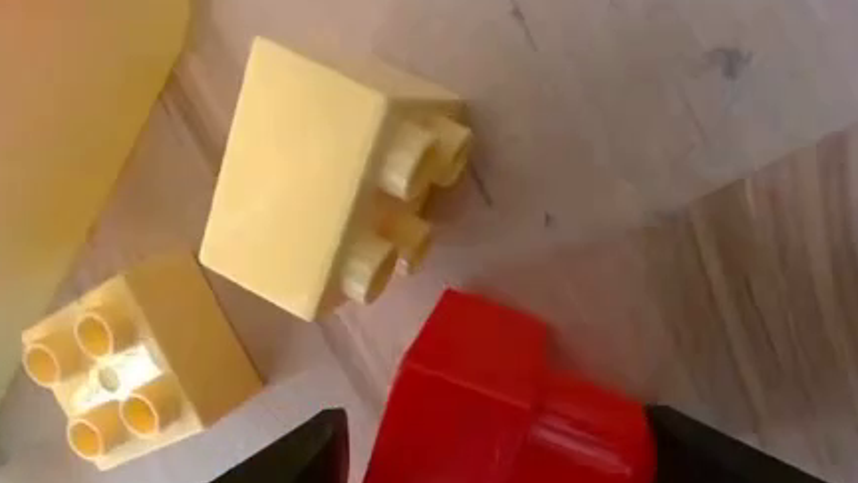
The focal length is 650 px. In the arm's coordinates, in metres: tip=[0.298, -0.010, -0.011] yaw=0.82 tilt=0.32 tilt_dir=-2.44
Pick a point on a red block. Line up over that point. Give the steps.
Red block: pixel (511, 466)
Where the gripper would land: (499, 432)
Error right in the picture ≈ 0.007 m
Error up in the picture ≈ 0.005 m, after correcting for the viewing angle (in raw pixels, the point is below the landing spot)
Picture right, in the arm's axes = (cos(yaw), sin(yaw)) = (cos(0.82), sin(0.82)) = (0.682, 0.731)
Picture up, in the arm's axes = (-sin(yaw), cos(yaw)) = (-0.731, 0.682)
Move = error right × picture right + error up × picture up = 0.007 × (0.682, 0.731) + 0.005 × (-0.731, 0.682) = (0.001, 0.009) m
Target = tip + move = (0.298, -0.010) + (0.001, 0.009) = (0.299, -0.001) m
Length of the move = √(0.001² + 0.009²) = 0.009 m
Lined up before the move (within 0.02 m)? 0.009 < 0.02, so yes
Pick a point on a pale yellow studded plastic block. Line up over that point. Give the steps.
Pale yellow studded plastic block: pixel (138, 356)
Where the gripper would land: (499, 432)
Error right in the picture ≈ -0.064 m
Error up in the picture ≈ 0.010 m
Picture right, in the arm's axes = (cos(yaw), sin(yaw)) = (cos(0.82), sin(0.82)) = (0.682, 0.731)
Picture up, in the arm's axes = (-sin(yaw), cos(yaw)) = (-0.731, 0.682)
Move = error right × picture right + error up × picture up = -0.064 × (0.682, 0.731) + 0.010 × (-0.731, 0.682) = (-0.051, -0.040) m
Target = tip + move = (0.298, -0.010) + (-0.051, -0.040) = (0.247, -0.050) m
Length of the move = √((-0.051)² + (-0.040)²) = 0.065 m
Lined up before the move (within 0.02 m)? 0.065 ≥ 0.02, so no
